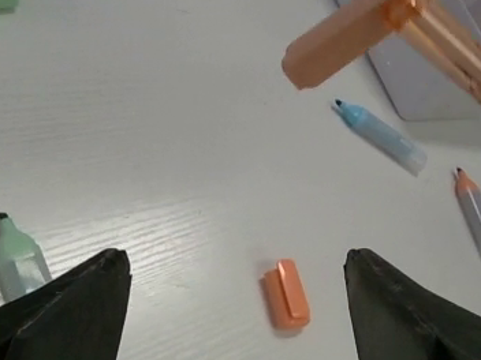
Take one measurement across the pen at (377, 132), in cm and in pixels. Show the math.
Actual span ≈ 10.2 cm
Opposite edges: (335, 101), (423, 166)
Span in the image = √((423 − 335)² + (166 − 101)²) = 109 px
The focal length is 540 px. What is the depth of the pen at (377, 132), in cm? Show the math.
Depth = focal length × actual span ÷ span in the image = 540 × 10.2 ÷ 109 = 50.5 cm
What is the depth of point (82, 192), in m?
0.328
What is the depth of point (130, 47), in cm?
40.7
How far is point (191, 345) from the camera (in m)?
0.313
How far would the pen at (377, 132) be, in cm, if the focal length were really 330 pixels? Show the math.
Depth = focal length × actual span ÷ span in the image = 330 × 10.2 ÷ 109 = 30.9 cm
